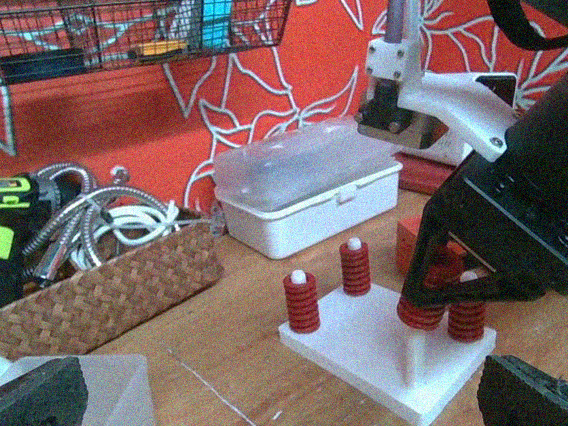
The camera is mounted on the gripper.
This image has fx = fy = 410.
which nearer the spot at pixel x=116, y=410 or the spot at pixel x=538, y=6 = spot at pixel x=538, y=6
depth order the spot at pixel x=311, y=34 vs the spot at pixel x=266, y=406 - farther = spot at pixel x=311, y=34
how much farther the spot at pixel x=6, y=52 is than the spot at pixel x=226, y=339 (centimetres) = 8
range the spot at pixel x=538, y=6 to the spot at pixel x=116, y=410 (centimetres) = 29
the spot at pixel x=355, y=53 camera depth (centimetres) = 78
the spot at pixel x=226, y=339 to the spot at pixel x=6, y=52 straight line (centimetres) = 43
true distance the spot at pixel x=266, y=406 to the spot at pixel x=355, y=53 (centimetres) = 66
